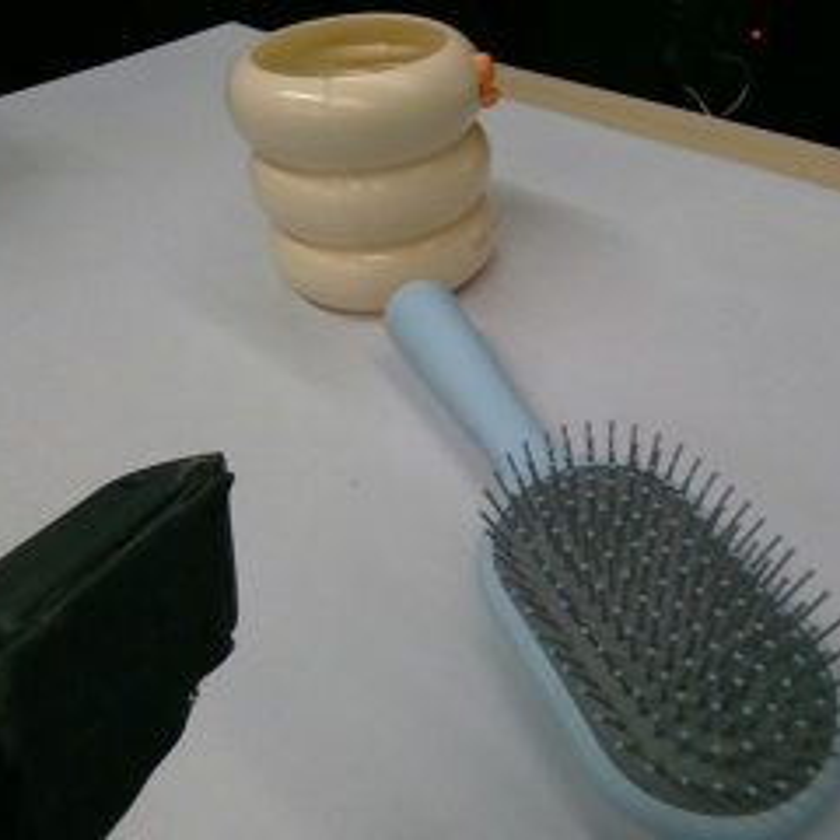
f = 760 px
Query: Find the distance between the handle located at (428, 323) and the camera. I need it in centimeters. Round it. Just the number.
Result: 28
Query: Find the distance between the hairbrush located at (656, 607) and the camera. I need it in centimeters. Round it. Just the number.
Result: 19
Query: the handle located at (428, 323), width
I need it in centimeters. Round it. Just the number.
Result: 2
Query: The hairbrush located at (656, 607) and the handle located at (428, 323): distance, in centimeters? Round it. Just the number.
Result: 14
